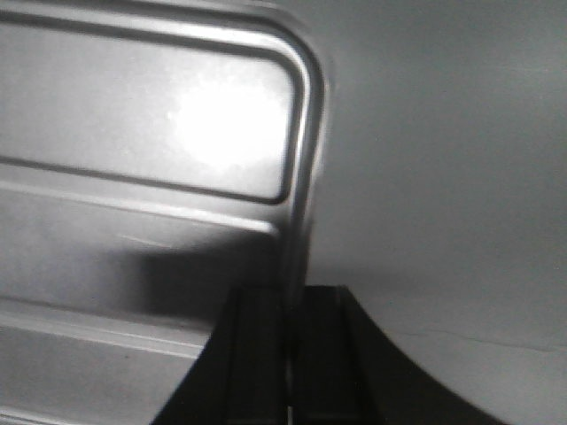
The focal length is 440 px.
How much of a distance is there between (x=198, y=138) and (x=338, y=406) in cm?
7.3

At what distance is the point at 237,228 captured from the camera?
0.121 metres

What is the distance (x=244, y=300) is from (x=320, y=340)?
23 millimetres

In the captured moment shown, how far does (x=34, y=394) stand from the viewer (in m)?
0.147

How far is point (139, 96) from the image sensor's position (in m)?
0.116

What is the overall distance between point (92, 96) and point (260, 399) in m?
0.087

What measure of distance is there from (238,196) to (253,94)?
27 mm

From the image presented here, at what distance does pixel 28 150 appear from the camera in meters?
0.120

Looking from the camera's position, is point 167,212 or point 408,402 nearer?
point 408,402

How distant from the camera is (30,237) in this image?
0.126m

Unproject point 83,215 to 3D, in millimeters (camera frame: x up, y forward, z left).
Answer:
(-5, 123, 55)

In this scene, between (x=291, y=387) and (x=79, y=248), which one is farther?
(x=79, y=248)

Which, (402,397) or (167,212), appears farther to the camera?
(167,212)

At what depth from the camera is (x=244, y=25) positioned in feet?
0.349

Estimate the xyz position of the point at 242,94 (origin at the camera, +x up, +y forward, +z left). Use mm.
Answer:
(27, 113, 10)

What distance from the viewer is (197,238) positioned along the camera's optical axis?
0.122 m

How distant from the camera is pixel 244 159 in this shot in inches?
4.62

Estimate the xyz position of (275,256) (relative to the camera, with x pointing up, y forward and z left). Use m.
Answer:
(-0.016, 0.120, 0.002)

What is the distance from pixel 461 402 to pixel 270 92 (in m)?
0.080

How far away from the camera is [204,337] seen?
0.134 metres

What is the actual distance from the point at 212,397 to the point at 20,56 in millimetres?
99
